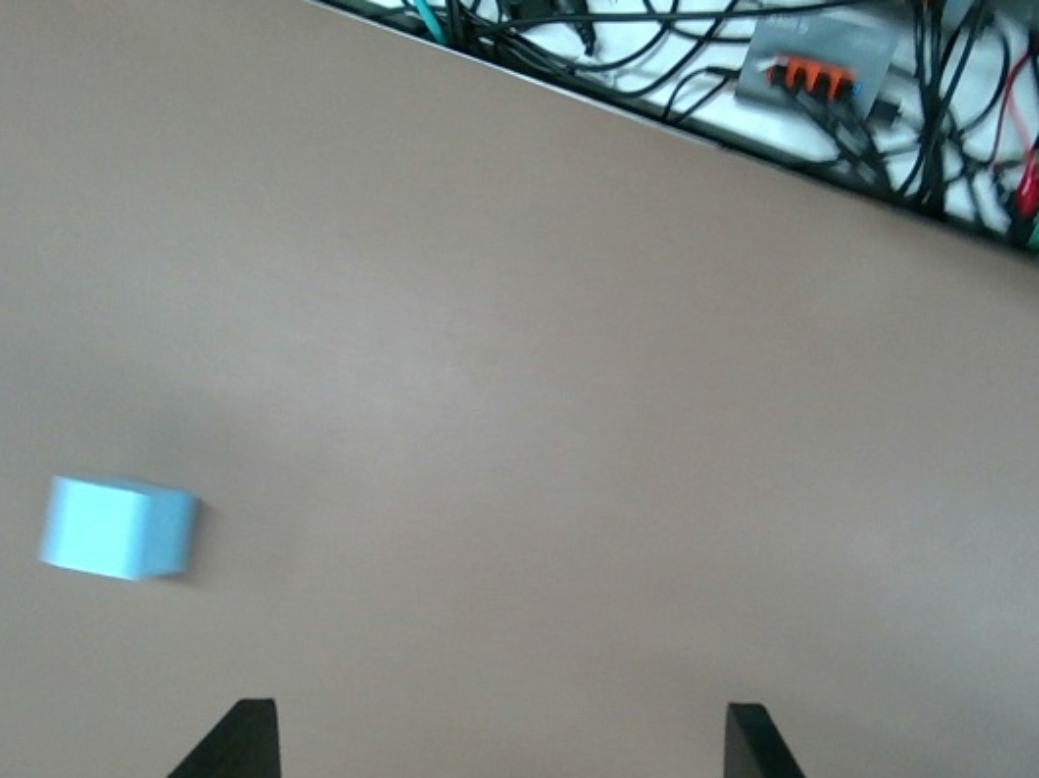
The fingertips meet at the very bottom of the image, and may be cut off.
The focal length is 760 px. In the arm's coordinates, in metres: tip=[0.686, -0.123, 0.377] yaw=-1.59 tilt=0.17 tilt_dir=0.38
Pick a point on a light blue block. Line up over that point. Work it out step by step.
Light blue block: at (118, 528)
Going straight down, the gripper lands at: (572, 581)
Offset right in the image: about -0.303 m
Offset up in the image: about 0.045 m
Image right, in the arm's axes = (cos(yaw), sin(yaw)) = (cos(-1.59), sin(-1.59)) = (-0.019, -1.000)
Image up, in the arm's axes = (-sin(yaw), cos(yaw)) = (1.000, -0.019)
Move = offset right * image right + offset up * image up = -0.303 * (-0.019, -1.000) + 0.045 * (1.000, -0.019) = (0.051, 0.302) m
Target = tip + move = (0.686, -0.123) + (0.051, 0.302) = (0.737, 0.179) m
Length of the move = sqrt(0.051^2 + 0.302^2) = 0.306 m
Lined up to begin with (within 0.02 m)? 0.306 >= 0.02, so no
